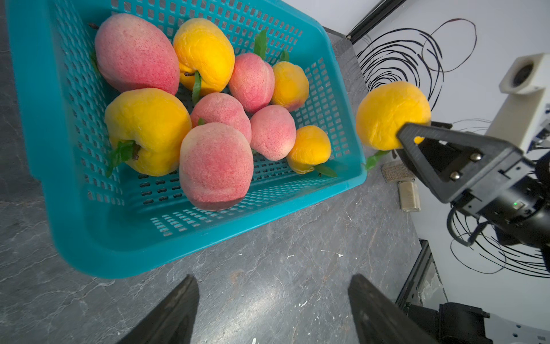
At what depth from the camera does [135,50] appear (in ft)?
0.57

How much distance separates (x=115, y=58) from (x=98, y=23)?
0.06m

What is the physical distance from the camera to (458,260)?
2.072 feet

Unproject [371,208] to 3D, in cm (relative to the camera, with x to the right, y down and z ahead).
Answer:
(25.9, 8.6, 50.6)

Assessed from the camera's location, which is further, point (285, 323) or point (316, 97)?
point (316, 97)

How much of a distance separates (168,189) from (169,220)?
5.9 centimetres

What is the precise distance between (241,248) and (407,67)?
0.73 meters

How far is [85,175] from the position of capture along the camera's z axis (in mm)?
123

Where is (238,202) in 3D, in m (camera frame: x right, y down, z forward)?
(-0.035, 0.027, 0.195)

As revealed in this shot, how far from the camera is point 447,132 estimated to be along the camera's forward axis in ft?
0.58

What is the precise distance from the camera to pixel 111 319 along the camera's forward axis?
0.587 ft

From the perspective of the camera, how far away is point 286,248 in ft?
1.03

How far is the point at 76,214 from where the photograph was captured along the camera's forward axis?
10.6cm

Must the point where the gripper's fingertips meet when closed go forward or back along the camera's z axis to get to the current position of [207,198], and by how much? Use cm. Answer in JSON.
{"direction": "forward", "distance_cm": 8.0}

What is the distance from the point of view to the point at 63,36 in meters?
0.13

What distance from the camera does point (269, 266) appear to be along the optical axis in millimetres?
289

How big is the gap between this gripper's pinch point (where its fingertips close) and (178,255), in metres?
0.07

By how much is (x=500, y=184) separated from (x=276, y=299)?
283 millimetres

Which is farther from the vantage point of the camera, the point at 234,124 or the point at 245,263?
the point at 245,263

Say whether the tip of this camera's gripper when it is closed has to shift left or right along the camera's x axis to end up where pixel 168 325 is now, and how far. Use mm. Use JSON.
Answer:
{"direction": "left", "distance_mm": 37}

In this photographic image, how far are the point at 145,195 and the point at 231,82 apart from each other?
0.17m

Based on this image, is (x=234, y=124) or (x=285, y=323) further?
(x=285, y=323)

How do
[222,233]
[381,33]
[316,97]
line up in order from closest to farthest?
[222,233]
[316,97]
[381,33]

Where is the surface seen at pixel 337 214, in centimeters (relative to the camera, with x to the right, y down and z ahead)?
(13.9, 8.3, 41.5)

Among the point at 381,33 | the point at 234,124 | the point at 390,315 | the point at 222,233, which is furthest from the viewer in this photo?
the point at 381,33

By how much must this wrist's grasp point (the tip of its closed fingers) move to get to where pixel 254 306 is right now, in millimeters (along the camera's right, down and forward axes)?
(-25, 119, 168)

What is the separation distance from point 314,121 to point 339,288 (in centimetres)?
30.2
